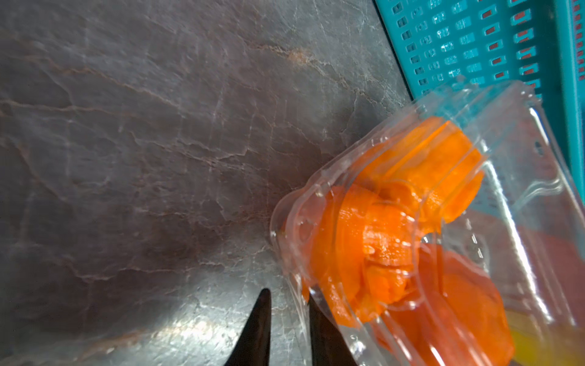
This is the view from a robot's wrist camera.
farther from camera (point [328, 76] vs point [275, 230]): point [328, 76]
camera proximity point [255, 260] vs point [57, 151]: point [57, 151]
distance from camera to point [76, 295] (inches): 3.4
point [92, 36] depth from viewpoint (inches): 3.5
camera-to-point [213, 224] distance (inches): 4.6
Euclidean distance point [275, 230] to point [76, 295] (inches): 3.8
Euclidean point [57, 151]–point [255, 260] (inches): 4.1
